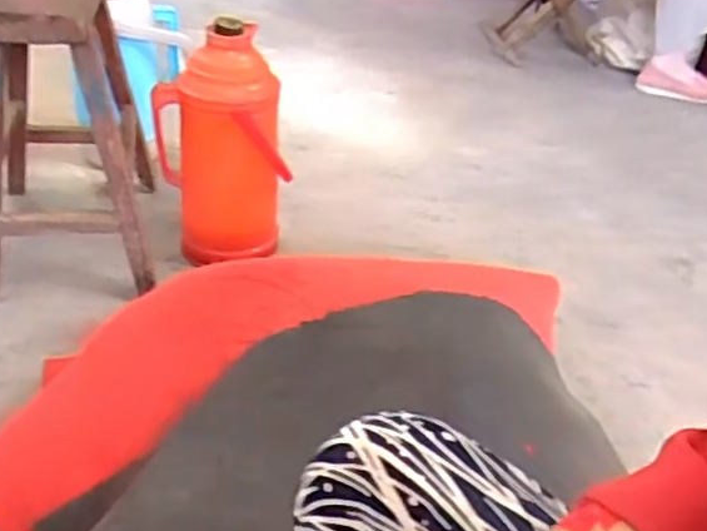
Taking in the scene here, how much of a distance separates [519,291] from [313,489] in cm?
71.6

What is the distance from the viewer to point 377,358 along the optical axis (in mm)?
844

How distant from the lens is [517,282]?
1.109m

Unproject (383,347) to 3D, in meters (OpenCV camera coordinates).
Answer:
(0.032, 0.088, 0.849)

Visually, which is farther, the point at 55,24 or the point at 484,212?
the point at 484,212

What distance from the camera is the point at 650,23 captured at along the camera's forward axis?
239.1cm

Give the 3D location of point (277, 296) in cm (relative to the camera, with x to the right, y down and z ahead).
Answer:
(-8.8, 3.6, 92.1)

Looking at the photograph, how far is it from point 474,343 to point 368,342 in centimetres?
11.9

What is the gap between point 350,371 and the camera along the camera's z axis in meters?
0.839

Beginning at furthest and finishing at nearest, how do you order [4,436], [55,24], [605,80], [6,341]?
[605,80], [6,341], [55,24], [4,436]

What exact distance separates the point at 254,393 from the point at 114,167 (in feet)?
1.588

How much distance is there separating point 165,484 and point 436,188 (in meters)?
1.028

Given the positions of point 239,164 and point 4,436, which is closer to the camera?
point 4,436

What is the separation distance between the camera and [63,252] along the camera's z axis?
128.2cm

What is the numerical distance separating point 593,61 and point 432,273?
1696mm

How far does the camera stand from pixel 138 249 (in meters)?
1.188

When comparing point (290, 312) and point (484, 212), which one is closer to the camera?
point (290, 312)

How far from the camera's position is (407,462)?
0.430 metres

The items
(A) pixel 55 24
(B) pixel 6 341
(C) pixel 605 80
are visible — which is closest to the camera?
(A) pixel 55 24

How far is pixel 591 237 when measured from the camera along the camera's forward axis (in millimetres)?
1525

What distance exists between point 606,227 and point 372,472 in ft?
4.208

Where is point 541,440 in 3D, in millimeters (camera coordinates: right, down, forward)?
(201, 187, 848)

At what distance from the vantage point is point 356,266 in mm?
996
